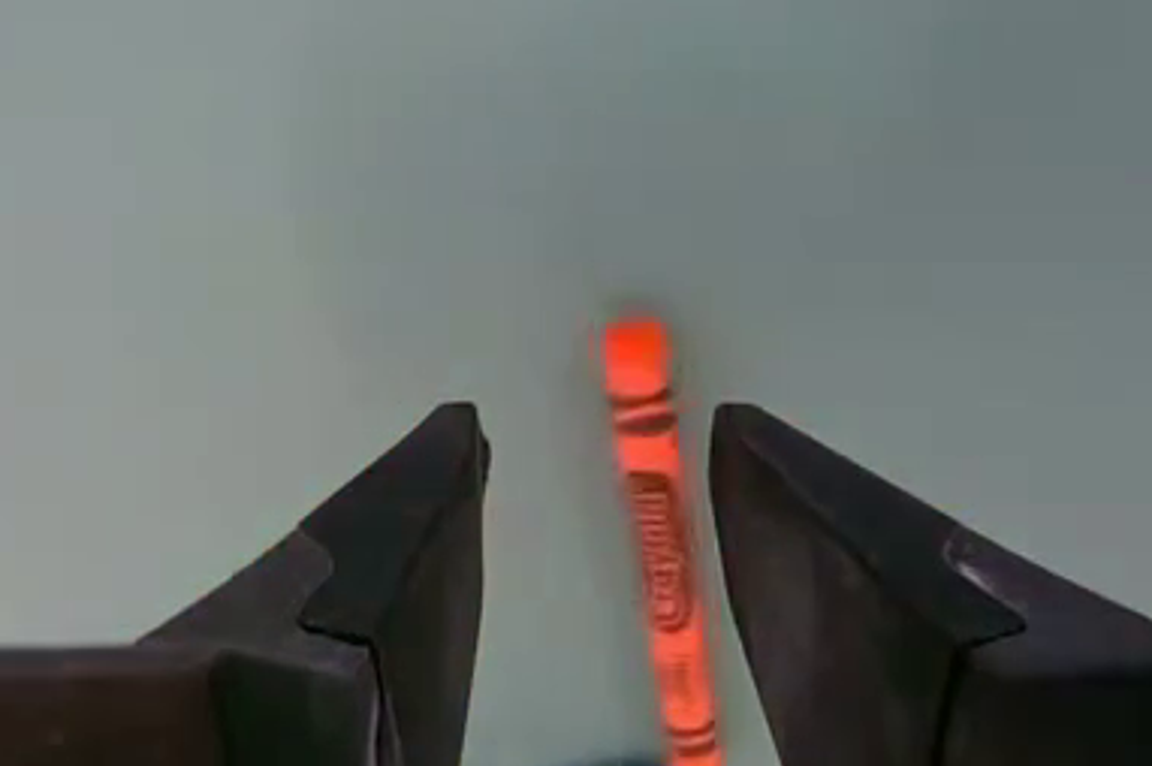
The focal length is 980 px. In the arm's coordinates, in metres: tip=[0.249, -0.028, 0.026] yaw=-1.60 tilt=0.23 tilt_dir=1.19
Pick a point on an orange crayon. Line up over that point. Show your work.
Orange crayon: at (634, 336)
Where the gripper would land: (626, 359)
Offset right in the image ≈ 0.001 m
Offset up in the image ≈ 0.003 m
Image right, in the arm's axes = (cos(yaw), sin(yaw)) = (cos(-1.60), sin(-1.60)) = (-0.029, -1.000)
Image up, in the arm's axes = (-sin(yaw), cos(yaw)) = (1.000, -0.029)
Move = offset right * image right + offset up * image up = 0.001 * (-0.029, -1.000) + 0.003 * (1.000, -0.029) = (0.003, -0.001) m
New position = tip + move = (0.249, -0.028) + (0.003, -0.001) = (0.252, -0.029) m
Length of the move = sqrt(0.003^2 + (-0.001)^2) = 0.003 m
Lined up before the move (within 0.02 m)? 0.003 < 0.02, so yes
